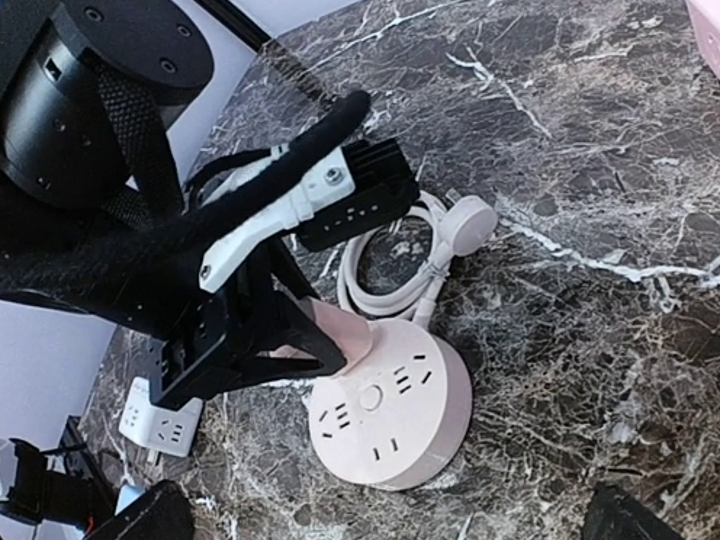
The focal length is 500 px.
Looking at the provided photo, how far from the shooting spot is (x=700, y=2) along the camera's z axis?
0.203m

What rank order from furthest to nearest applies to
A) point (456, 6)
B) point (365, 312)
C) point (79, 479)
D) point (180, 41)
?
point (79, 479) → point (456, 6) → point (365, 312) → point (180, 41)

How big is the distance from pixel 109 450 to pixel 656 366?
589 mm

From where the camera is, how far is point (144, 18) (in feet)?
0.412

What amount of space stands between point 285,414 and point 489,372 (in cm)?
16.8

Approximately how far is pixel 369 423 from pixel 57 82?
0.231 meters

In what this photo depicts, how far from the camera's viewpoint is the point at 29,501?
0.414m

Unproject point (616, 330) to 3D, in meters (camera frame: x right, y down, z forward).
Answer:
(0.131, 0.031, 0.231)

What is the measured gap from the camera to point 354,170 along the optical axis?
193 millimetres

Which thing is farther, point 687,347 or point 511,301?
point 511,301

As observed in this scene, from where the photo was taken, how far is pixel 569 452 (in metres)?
0.220

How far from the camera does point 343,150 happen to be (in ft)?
0.659

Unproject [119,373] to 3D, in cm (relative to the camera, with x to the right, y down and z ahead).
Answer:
(-32.0, 13.7, 60.2)

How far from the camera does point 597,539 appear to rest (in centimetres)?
8.4

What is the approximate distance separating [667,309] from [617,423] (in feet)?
0.203

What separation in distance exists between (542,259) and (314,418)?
16.9 centimetres

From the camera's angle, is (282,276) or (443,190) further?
(443,190)

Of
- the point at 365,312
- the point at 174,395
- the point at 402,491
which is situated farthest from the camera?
the point at 365,312

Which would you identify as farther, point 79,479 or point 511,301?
point 79,479

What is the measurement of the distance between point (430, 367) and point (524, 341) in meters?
0.055

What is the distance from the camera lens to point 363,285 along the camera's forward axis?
0.367m

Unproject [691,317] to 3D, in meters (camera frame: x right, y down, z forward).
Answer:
(0.162, 0.024, 0.206)

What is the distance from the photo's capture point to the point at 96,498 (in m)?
0.493
